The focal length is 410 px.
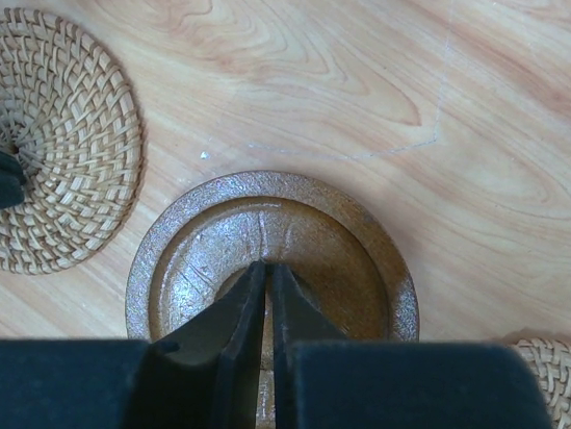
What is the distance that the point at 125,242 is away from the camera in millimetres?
166

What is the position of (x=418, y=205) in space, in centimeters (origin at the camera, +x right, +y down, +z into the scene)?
(4.8, -0.3, 14.5)

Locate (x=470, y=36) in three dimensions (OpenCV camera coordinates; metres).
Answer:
(0.063, -0.061, 0.138)

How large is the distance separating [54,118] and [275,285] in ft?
0.375

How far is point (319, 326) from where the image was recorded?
0.285 ft

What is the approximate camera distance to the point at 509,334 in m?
0.143

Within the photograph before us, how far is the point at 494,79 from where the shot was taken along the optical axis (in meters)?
0.138

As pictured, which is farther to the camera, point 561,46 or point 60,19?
point 60,19

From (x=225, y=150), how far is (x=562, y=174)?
0.120m

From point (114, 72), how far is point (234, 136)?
5.4cm

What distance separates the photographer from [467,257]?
14.4 cm

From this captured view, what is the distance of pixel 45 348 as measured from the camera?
33 millimetres

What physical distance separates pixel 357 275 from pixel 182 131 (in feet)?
0.283

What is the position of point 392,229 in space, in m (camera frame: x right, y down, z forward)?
(0.039, 0.006, 0.147)

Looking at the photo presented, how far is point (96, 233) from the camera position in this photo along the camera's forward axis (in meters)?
0.165

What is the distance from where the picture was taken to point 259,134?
15.3cm

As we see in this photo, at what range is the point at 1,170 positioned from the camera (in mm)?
152

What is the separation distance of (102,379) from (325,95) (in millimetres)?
132

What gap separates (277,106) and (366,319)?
0.084 metres

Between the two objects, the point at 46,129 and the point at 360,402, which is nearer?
the point at 360,402

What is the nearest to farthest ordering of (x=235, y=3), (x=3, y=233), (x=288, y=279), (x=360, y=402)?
(x=360, y=402) → (x=288, y=279) → (x=235, y=3) → (x=3, y=233)

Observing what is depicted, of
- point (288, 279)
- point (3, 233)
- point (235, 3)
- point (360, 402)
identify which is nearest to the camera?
point (360, 402)
